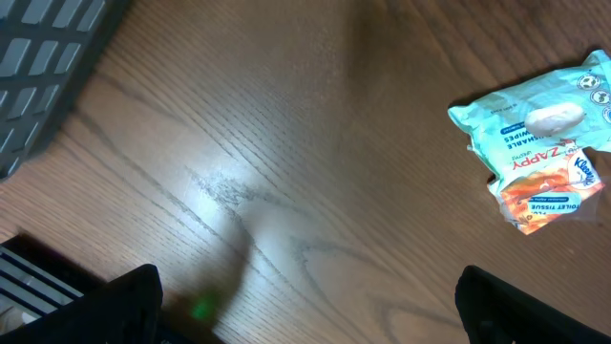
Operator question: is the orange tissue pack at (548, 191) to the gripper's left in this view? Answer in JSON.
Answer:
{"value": false}
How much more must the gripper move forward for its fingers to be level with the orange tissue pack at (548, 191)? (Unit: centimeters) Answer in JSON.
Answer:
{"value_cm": 15.5}
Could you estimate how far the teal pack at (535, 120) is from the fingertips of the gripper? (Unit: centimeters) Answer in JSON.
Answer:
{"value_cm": 24.3}
